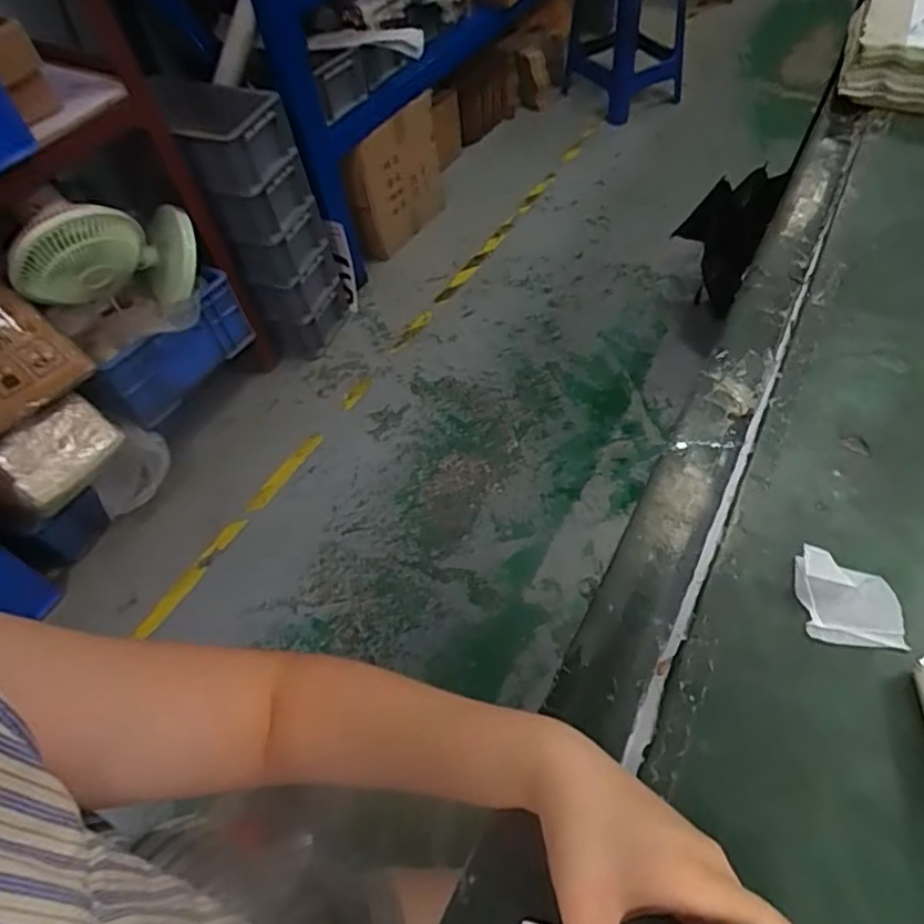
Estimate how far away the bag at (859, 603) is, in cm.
38.4
